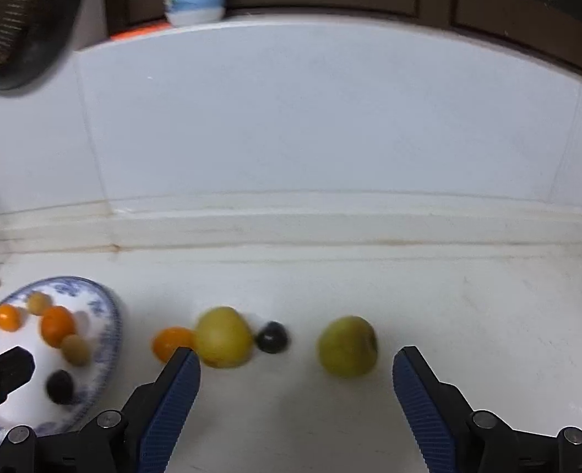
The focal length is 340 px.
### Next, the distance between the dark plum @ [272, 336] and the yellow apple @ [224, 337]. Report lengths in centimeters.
around 4.3 centimeters

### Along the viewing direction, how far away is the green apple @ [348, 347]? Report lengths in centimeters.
around 23.1 centimeters

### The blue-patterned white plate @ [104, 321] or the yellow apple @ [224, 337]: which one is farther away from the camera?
the blue-patterned white plate

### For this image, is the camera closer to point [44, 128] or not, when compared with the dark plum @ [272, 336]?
no

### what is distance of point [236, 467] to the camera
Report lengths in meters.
around 0.192 meters

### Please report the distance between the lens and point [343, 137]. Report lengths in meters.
around 0.338 meters

